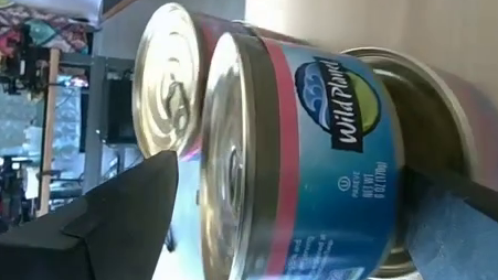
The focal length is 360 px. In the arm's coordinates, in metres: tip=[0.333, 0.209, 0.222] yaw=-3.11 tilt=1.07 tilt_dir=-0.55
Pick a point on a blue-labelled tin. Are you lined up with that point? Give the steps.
Blue-labelled tin: pixel (327, 169)
Going straight down, the gripper lands at: (434, 165)
Offset right in the image ≈ 0.022 m, after correcting for the viewing angle (in raw pixels, the point is left of the landing spot)
Offset up in the image ≈ -0.001 m
Image right, in the arm's axes = (cos(yaw), sin(yaw)) = (cos(-3.11), sin(-3.11)) = (-1.000, -0.032)
Image up, in the arm's axes = (-sin(yaw), cos(yaw)) = (0.032, -1.000)
Move = offset right × image right + offset up × image up = 0.022 × (-1.000, -0.032) + (-0.001) × (0.032, -1.000) = (-0.022, 0.000) m
New position = tip + move = (0.333, 0.209) + (-0.022, 0.000) = (0.311, 0.209) m
Distance to move = √((-0.022)² + 0.000²) = 0.022 m
Lined up (within 0.02 m)? 0.022 ≥ 0.02, so no
